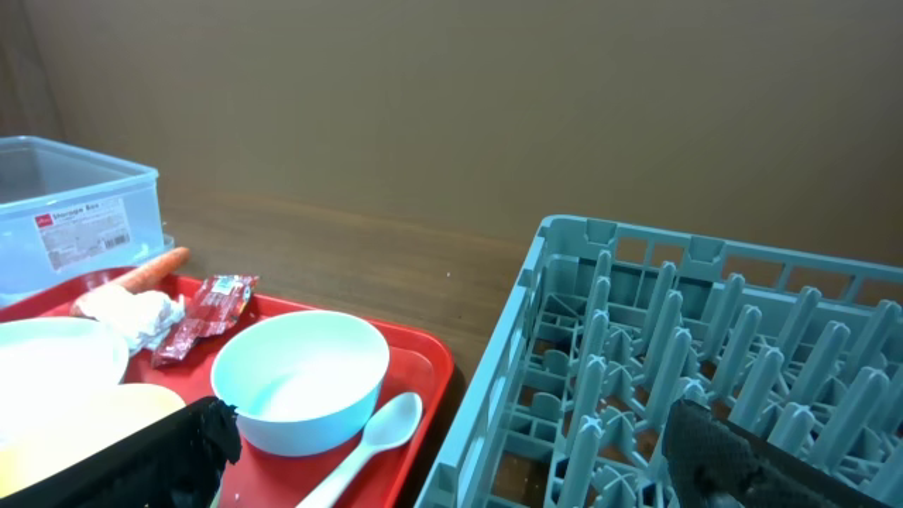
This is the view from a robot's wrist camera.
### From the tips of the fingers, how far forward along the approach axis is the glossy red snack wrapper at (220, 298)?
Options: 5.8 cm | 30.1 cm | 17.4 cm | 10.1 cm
30.1 cm

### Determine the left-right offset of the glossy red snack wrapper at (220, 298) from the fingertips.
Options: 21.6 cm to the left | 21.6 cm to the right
21.6 cm to the left

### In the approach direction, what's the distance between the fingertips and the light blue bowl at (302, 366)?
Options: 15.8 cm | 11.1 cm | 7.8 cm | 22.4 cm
22.4 cm

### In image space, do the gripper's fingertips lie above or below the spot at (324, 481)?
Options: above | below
above

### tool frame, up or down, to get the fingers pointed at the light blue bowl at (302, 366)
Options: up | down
down

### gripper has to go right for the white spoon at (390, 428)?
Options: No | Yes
No

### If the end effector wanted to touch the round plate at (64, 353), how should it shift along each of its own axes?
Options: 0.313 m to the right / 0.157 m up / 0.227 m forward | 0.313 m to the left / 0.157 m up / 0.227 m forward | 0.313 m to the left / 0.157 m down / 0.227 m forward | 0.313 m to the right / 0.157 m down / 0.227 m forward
0.313 m to the left / 0.157 m down / 0.227 m forward

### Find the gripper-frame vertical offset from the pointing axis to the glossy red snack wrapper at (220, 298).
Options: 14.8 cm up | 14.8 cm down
14.8 cm down

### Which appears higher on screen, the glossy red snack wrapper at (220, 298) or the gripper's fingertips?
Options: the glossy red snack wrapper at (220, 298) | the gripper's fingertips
the glossy red snack wrapper at (220, 298)

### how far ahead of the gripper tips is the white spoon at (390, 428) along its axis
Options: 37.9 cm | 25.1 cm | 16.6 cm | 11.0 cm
16.6 cm

